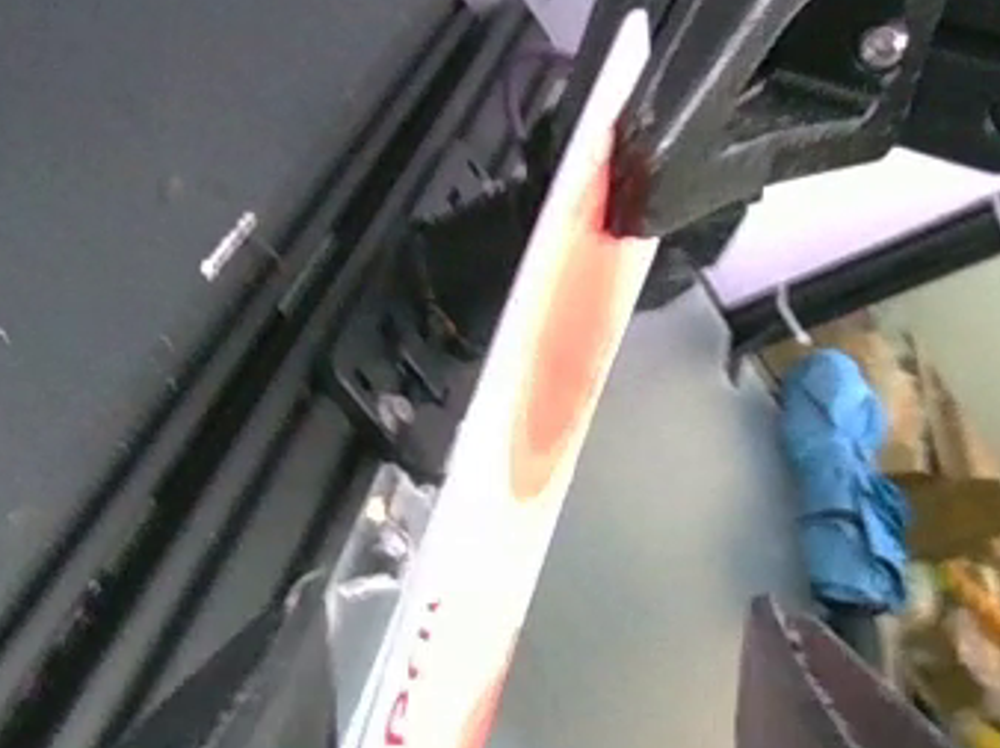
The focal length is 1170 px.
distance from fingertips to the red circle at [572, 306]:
1.7 inches
